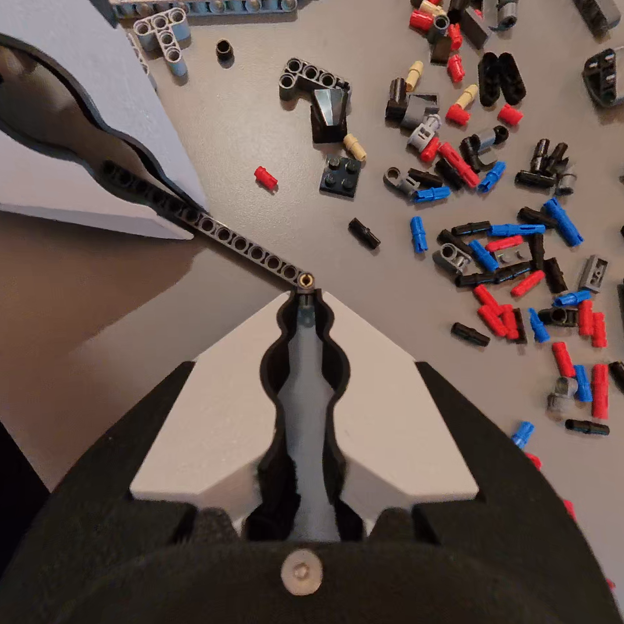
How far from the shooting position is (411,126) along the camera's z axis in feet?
0.54

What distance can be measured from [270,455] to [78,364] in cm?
12.1

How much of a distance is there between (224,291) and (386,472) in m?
0.11

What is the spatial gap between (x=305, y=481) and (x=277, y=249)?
0.332 ft

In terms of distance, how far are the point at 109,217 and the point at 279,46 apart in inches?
4.53

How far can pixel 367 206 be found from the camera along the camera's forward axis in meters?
0.16

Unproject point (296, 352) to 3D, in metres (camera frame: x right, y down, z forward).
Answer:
(-0.007, 0.018, 0.154)

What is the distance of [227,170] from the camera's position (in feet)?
0.53

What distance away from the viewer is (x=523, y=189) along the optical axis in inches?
6.61

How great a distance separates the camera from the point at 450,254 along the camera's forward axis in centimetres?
15.8

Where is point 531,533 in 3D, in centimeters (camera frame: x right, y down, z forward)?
(3.6, 3.6, 5.7)

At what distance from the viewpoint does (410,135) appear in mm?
168

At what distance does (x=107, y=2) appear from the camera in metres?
0.10

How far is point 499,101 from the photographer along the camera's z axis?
0.565 feet

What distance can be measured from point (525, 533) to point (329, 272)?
11.9cm

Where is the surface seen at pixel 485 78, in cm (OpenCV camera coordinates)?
(7.9, -10.6, 16.8)

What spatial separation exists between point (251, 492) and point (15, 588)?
3.7 cm

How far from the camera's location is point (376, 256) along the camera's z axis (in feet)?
0.53
